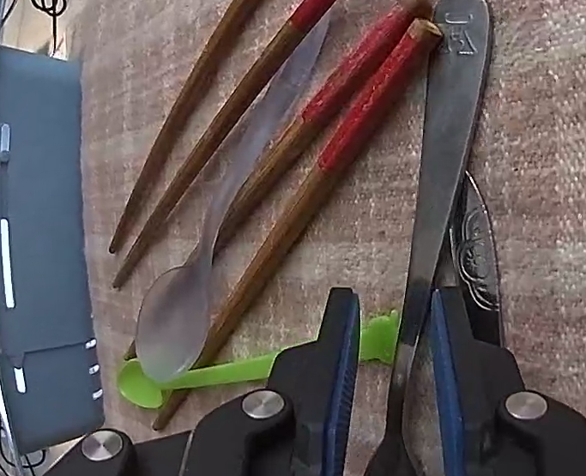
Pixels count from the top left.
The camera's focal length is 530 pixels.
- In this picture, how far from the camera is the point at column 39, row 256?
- 297 mm
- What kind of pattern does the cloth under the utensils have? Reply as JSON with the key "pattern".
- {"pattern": "plaid"}
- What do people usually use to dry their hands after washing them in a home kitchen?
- A dish towel or paper towel
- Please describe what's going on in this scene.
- Several eating utensils are laid out on a woven cloth, including wooden chopsticks, a translucent spoon, a small bright green spoon and some metal cutlery. Black and blue gripper fingers reach in from the bottom, on either side of a long metal utensil. A blue-grey object stands along the left edge.
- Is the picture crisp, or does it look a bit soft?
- The picture looks a bit soft, with fine details slightly smeared.
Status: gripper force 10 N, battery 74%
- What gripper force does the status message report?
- The reported gripper force is 10 N.
